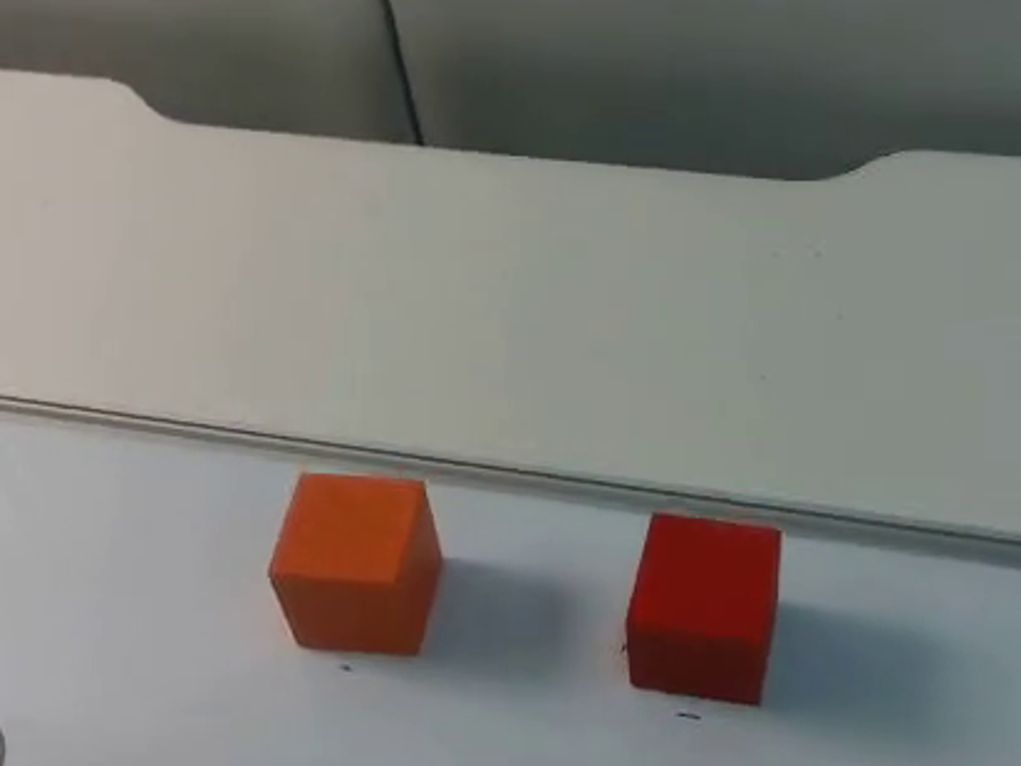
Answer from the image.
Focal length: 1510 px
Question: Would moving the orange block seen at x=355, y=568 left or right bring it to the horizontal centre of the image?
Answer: right

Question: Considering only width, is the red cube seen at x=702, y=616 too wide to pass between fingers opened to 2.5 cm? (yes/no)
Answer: yes

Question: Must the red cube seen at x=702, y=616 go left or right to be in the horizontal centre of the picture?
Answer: left

